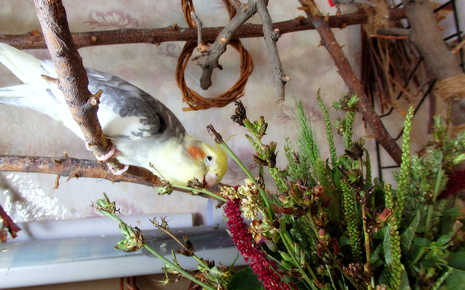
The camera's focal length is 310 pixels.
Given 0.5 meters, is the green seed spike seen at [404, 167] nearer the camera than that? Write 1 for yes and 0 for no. 1
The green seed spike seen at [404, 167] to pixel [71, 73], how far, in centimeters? 26.5
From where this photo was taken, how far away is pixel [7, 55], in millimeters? 356
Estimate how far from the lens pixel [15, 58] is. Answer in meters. 0.356
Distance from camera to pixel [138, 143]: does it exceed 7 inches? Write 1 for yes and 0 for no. 1
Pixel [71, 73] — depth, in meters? 0.233
